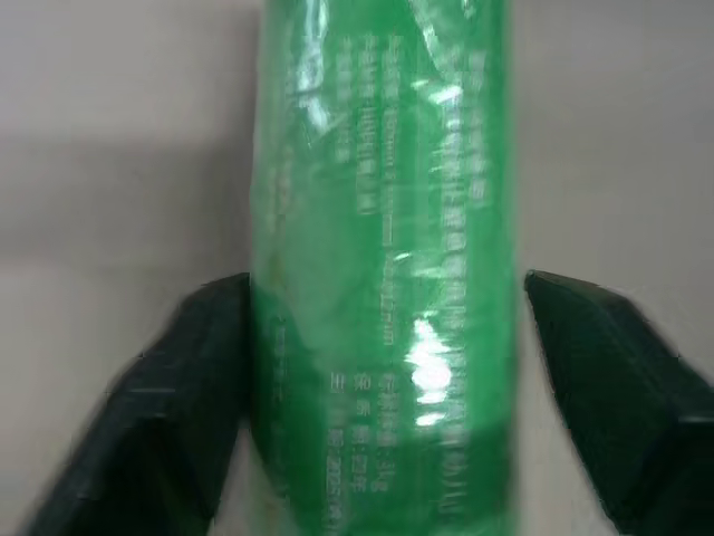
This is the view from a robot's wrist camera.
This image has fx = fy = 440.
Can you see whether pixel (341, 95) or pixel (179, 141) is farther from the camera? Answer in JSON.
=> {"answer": "pixel (179, 141)"}
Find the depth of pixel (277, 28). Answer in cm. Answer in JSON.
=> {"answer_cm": 7.8}
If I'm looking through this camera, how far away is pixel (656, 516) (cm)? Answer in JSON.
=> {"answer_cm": 6.0}
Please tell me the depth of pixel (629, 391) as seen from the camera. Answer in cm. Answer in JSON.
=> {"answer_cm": 6.3}
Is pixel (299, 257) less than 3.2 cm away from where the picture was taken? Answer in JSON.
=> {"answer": false}
